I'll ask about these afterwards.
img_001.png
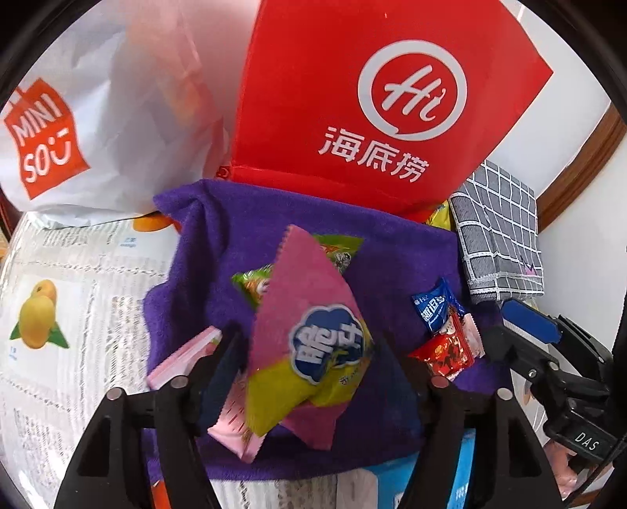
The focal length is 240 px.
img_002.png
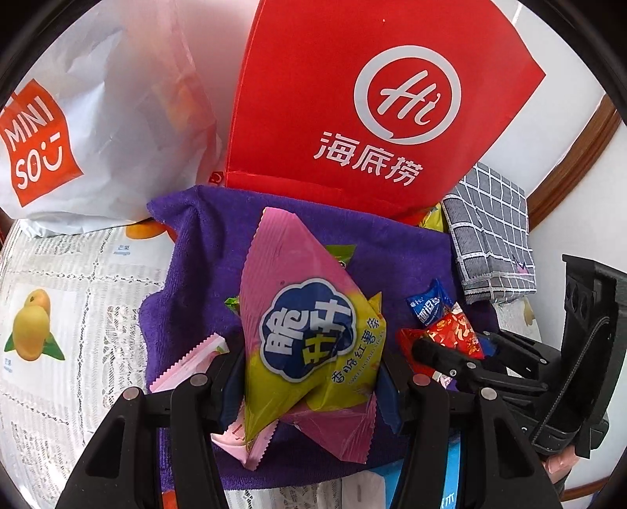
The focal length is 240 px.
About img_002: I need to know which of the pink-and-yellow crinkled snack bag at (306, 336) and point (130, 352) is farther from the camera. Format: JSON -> {"value": "point (130, 352)"}
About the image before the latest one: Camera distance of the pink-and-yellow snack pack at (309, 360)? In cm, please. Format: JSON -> {"value_cm": 9.8}
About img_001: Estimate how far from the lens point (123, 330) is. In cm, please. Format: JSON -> {"value_cm": 13.4}
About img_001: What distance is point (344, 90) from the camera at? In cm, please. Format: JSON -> {"value_cm": 12.3}
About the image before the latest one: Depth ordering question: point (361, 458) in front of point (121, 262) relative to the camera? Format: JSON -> {"value": true}
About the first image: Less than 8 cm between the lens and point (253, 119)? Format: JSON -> {"value": false}
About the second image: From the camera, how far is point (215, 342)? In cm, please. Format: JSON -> {"value_cm": 12.8}
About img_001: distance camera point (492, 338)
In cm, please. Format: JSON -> {"value_cm": 10.4}
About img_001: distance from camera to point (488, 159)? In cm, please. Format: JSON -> {"value_cm": 29.7}
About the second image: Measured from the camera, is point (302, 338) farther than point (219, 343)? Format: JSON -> {"value": false}
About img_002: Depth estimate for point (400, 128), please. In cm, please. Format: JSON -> {"value_cm": 14.8}
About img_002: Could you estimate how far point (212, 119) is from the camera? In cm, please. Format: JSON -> {"value_cm": 17.2}
